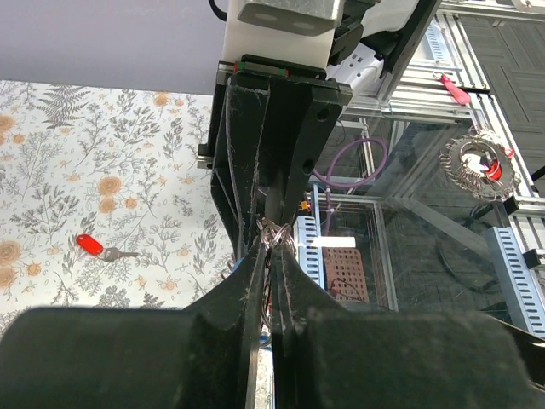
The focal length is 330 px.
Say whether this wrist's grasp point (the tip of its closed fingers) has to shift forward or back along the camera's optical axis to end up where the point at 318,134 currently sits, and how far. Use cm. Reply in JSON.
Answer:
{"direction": "forward", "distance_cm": 4.1}

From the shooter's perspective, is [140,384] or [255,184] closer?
[140,384]

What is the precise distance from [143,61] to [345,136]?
0.463m

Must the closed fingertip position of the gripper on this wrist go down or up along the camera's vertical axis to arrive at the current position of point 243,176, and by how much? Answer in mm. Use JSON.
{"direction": "up", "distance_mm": 37}

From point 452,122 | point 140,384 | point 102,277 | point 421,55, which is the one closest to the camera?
point 140,384

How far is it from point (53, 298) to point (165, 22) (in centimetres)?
53.0

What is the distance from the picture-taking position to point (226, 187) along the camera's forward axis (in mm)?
220

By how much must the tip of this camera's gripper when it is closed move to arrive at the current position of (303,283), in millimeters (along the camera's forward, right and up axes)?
(-54, 12, -3)

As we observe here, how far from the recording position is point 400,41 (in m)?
0.458

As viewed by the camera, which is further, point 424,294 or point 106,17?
point 106,17

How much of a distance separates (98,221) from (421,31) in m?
0.580

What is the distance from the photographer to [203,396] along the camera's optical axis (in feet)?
0.125

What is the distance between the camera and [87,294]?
49.3 centimetres

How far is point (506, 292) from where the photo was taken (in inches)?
22.60

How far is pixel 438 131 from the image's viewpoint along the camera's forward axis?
744 millimetres

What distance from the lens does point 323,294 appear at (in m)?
0.088

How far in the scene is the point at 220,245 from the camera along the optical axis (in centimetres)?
55.3

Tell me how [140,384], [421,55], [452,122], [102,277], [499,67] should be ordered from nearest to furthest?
[140,384] < [102,277] < [452,122] < [421,55] < [499,67]

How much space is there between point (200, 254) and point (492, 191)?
0.580 meters

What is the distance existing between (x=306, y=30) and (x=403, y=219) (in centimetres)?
51.8

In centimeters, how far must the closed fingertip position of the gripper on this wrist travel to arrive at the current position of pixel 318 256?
42.3

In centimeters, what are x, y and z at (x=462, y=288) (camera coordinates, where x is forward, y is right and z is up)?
(55.9, 32.1, -13.5)

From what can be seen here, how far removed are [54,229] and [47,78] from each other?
1.351 ft

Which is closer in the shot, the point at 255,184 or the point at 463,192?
the point at 255,184

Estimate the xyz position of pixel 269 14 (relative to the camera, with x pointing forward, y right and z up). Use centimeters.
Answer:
(15.0, -0.2, 8.9)

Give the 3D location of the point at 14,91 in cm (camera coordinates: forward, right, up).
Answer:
(67.3, -53.6, 24.1)

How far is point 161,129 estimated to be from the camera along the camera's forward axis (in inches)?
26.00
